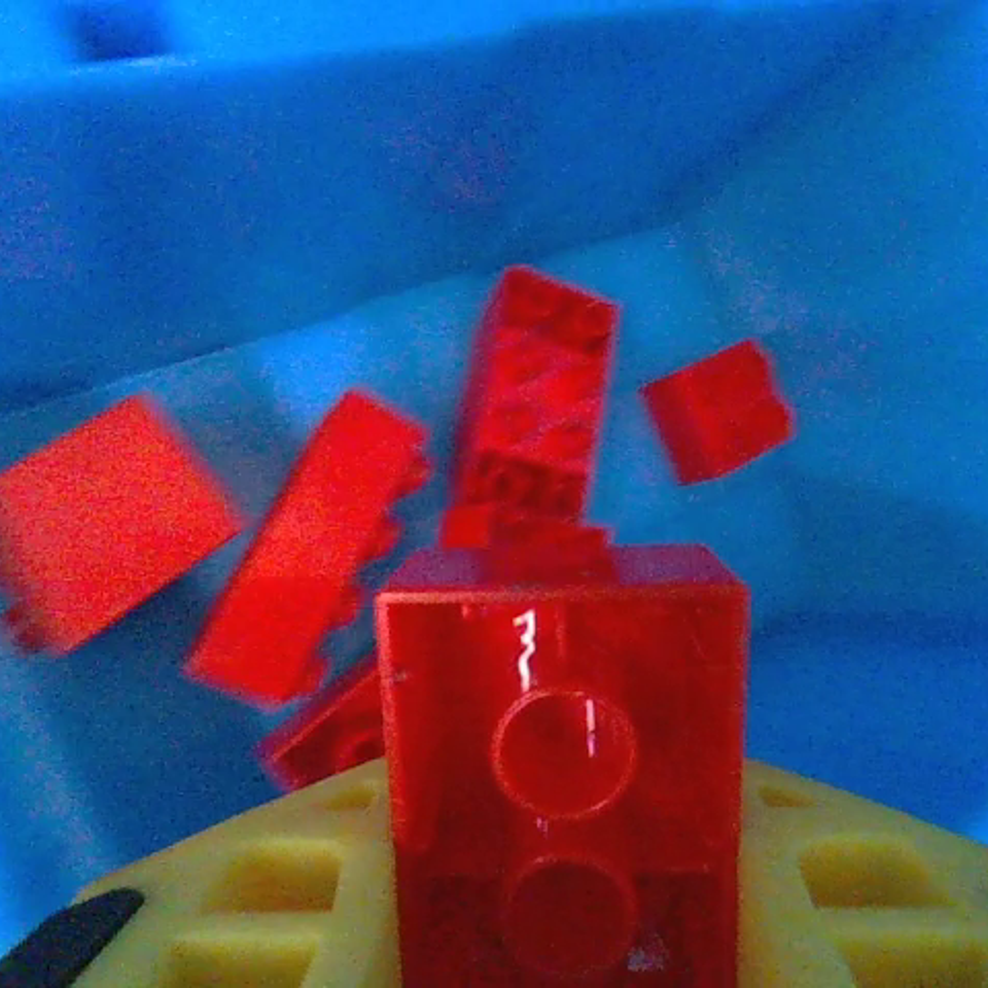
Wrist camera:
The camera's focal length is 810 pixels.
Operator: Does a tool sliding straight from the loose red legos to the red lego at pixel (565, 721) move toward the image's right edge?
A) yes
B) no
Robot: A) yes
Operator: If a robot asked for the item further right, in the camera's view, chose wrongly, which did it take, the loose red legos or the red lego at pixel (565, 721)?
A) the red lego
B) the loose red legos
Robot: B) the loose red legos
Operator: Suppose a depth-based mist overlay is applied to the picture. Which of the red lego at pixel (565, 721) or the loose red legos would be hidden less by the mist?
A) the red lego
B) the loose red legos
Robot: A) the red lego
